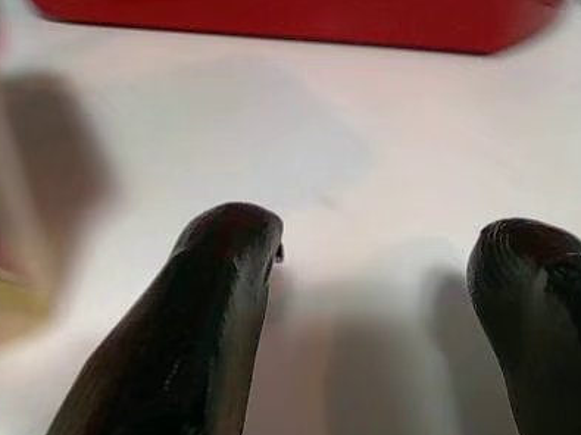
Point (25,422) sits deeper in the scene than point (168,321), by 1.8 inches.
Point (464,47) sits deeper in the scene than point (490,288), by 5.6 inches.
Point (284,90) sits deeper in the scene than point (9,284), by 3.3 inches.
The distance from the camera to point (44,284) is 5.5 inches.
Between point (44,284) and point (168,321), the distance is 3.3 inches.
The segment joining point (284,90) and point (25,422) has a length of 5.7 inches.
The direct distance between point (490,288) and point (9,284) works out to 4.1 inches.
